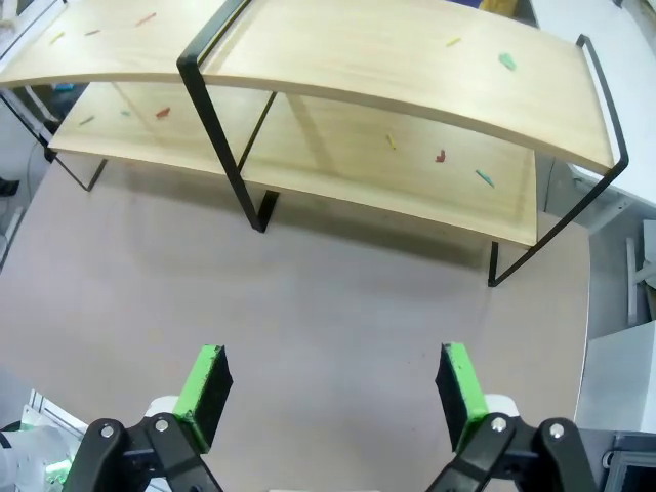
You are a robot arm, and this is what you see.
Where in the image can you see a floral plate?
The camera can't see the floral plate from here.
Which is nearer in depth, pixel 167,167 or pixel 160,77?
pixel 160,77
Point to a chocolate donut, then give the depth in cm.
I can't tell, because I don't see any chocolate donut.
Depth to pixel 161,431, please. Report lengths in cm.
approximately 8.2 cm
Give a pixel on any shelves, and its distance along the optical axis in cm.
359,62, 30.1 cm
